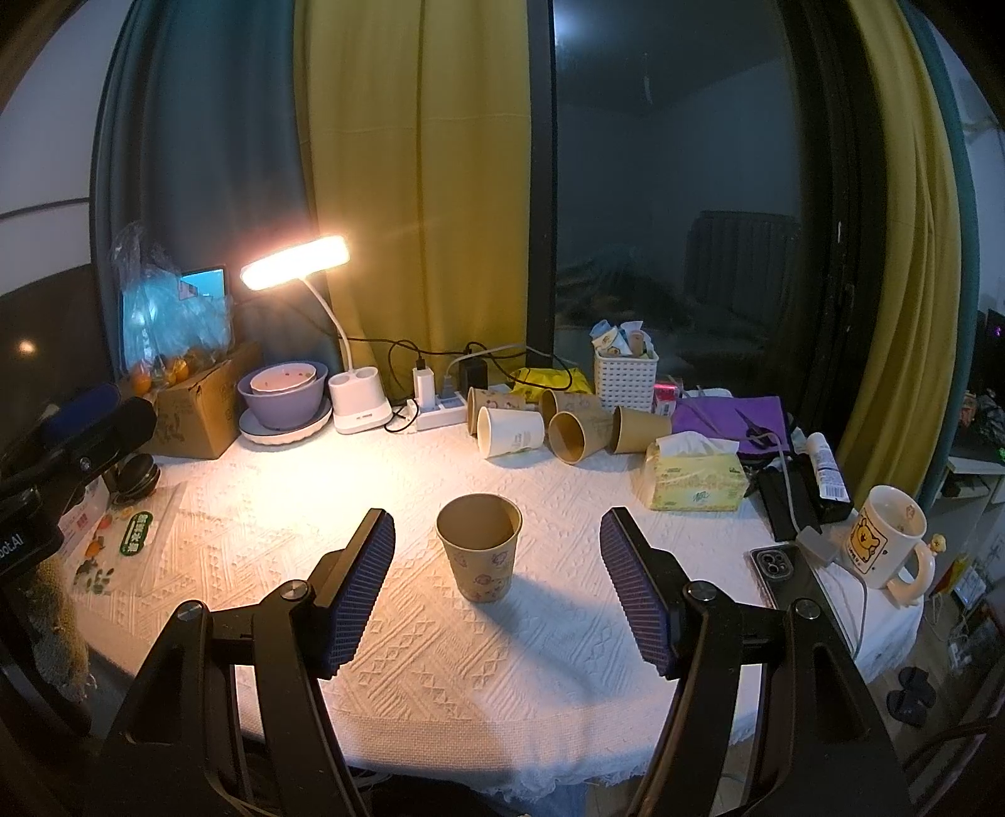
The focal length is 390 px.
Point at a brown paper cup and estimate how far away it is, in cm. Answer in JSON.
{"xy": [476, 526], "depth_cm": 34.5}
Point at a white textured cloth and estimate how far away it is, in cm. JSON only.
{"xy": [525, 693], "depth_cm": 24.3}
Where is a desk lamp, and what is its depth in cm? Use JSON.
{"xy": [361, 406], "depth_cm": 62.8}
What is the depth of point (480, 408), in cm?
55.3
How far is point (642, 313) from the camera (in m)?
0.89
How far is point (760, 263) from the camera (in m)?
0.88
